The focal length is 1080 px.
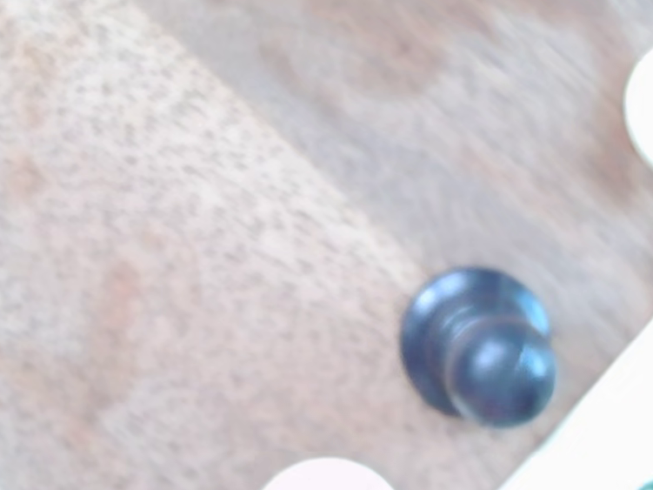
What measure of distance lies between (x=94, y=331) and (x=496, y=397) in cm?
5.1

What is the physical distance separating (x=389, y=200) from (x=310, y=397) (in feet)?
0.084

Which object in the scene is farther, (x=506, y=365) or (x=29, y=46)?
(x=29, y=46)

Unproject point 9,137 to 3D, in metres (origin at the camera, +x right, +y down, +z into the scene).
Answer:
(-0.039, -0.014, 0.128)

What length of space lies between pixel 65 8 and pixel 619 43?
68 millimetres

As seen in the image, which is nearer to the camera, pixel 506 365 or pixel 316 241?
pixel 506 365

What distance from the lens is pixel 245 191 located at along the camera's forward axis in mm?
128

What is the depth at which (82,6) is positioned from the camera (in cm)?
12.7

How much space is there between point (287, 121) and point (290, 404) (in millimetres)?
34

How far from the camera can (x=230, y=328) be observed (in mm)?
129

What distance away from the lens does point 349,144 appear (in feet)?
0.417

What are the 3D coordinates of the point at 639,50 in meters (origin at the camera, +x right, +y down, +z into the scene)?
(0.039, -0.025, 0.126)

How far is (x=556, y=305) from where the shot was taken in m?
0.128

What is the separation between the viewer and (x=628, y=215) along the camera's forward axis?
0.417 feet

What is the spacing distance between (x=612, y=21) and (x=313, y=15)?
37mm

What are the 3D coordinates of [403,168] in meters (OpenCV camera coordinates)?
(0.009, -0.009, 0.127)

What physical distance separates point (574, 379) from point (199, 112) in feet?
0.183

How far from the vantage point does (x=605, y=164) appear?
0.127 meters

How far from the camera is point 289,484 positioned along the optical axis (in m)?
0.126

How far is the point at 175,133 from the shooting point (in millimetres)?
128
